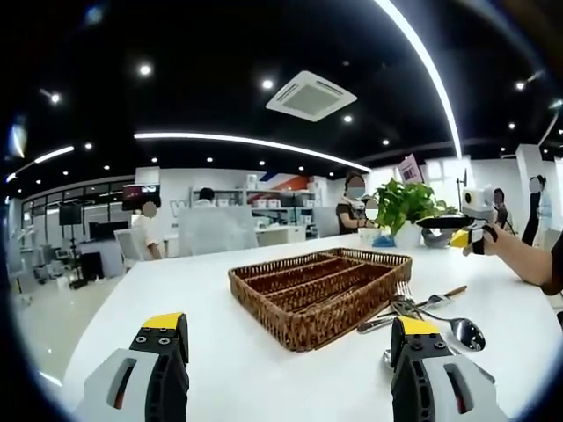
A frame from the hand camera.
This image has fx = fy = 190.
In the depth comparison of the fork at (406, 294) and the potted plant at (403, 208), the closer one is the fork.
In the depth comparison of the white table at (264, 370) and the brown wicker tray at (321, 294), the closer one is the white table.
In the depth comparison of the spot at (420, 135) and the spot at (296, 383), the closer one is the spot at (296, 383).
In the depth comparison of the spot at (147, 169) and the spot at (267, 170), the closer one is the spot at (147, 169).
In the depth comparison of the spot at (293, 219) and the spot at (201, 106), the closer one is the spot at (201, 106).
The spot at (296, 383) and the white table at (264, 370) sit about 4 centimetres from each other.
